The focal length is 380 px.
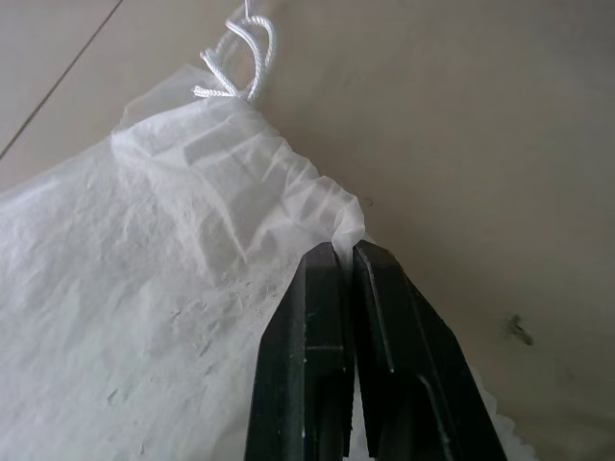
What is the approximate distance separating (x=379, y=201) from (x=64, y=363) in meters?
0.111

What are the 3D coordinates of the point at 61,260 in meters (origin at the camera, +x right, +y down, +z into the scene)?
(-0.089, 0.010, 0.136)

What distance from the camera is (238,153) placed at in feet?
0.406

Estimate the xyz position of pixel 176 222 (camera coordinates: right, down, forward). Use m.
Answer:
(-0.042, -0.003, 0.122)

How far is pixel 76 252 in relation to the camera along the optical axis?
0.443 ft

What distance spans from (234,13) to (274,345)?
15.7 centimetres

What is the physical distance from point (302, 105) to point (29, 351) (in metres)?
0.125

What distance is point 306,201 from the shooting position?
11.0cm

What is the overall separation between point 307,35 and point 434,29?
50mm

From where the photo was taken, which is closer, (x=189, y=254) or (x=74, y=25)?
(x=189, y=254)

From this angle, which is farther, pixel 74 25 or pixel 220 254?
pixel 74 25

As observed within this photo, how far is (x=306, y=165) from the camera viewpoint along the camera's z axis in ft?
0.384

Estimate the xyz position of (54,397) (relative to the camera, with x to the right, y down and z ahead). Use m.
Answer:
(-0.077, 0.051, 0.115)

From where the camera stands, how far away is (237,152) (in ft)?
0.407

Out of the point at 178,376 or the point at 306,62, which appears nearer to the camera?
the point at 178,376

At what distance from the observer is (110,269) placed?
0.128 meters

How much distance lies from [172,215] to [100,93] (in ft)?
0.298

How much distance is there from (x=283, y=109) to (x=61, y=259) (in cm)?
9.7

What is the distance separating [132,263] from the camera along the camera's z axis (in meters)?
0.125

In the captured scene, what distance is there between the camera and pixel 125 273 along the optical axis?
12.5 cm

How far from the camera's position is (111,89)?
0.171 meters
